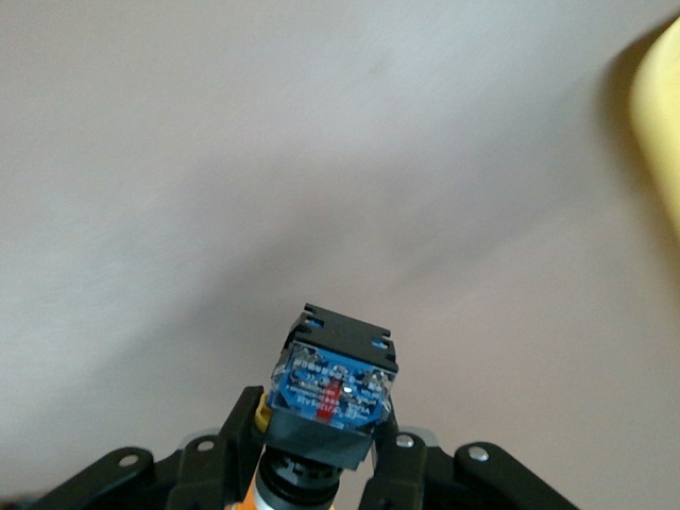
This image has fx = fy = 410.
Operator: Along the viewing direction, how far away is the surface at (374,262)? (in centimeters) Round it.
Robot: roughly 26 centimeters
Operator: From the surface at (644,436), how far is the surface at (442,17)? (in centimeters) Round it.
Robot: roughly 32 centimeters
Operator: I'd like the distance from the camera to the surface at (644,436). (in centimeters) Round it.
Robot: roughly 30 centimeters
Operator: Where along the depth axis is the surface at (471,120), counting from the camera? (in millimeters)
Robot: roughly 238 millimeters
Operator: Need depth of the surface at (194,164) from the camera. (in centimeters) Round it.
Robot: roughly 24 centimeters
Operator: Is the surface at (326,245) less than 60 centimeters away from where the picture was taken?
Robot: yes
